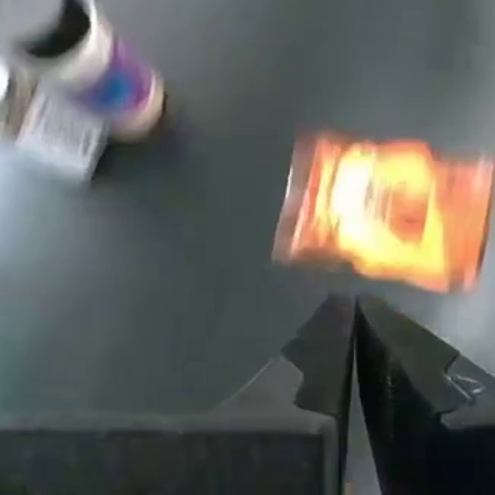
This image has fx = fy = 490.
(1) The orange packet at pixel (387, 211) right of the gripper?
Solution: Yes.
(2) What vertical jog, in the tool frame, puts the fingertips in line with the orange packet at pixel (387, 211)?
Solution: Down by 33mm.
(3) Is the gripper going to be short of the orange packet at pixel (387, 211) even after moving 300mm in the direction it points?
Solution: No.
